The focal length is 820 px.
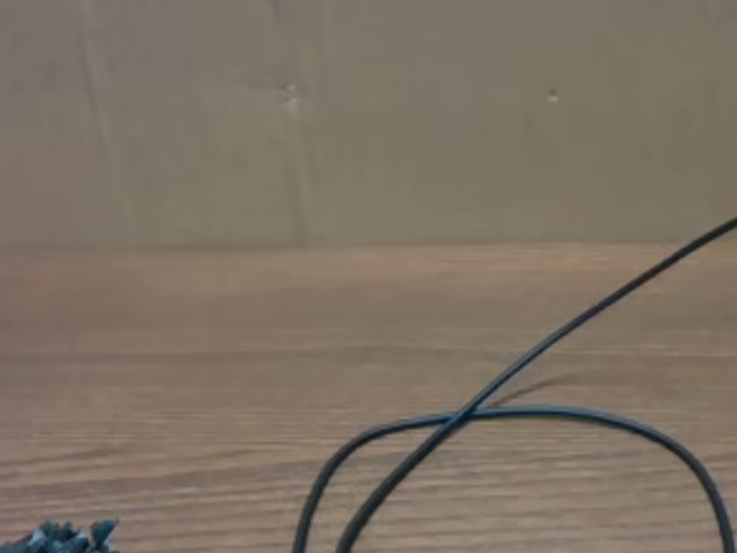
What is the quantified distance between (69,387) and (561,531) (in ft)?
0.99

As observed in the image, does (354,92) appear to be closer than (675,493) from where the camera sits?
No

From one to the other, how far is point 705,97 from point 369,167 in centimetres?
25.3

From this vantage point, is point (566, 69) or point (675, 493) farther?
point (566, 69)

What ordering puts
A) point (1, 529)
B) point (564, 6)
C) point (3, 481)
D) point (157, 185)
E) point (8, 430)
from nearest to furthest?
point (1, 529) → point (3, 481) → point (8, 430) → point (564, 6) → point (157, 185)

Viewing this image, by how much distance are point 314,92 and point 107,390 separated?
0.25 m

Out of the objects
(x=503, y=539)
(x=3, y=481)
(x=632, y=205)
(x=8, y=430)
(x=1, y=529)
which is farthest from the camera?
(x=632, y=205)

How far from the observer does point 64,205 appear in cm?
69.3

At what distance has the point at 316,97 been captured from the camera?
2.019ft

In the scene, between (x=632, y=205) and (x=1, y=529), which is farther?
(x=632, y=205)

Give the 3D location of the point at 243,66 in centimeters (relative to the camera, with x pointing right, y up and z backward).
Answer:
(-8.8, 15.2, -61.7)

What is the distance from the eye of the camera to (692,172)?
0.58 m

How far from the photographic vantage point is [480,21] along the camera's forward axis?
56.8cm

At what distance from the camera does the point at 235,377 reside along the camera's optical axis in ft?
1.62

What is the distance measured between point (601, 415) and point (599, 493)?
0.06m

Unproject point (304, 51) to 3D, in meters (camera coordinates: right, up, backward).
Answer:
(-0.044, 0.161, -0.603)

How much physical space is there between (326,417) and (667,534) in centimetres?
18.9

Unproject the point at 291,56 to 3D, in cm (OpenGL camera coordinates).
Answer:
(-5.3, 15.8, -60.7)

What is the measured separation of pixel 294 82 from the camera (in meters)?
0.61

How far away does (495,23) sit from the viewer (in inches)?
22.30

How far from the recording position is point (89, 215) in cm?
69.2

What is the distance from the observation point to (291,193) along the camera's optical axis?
651mm

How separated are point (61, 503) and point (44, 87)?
0.36 meters
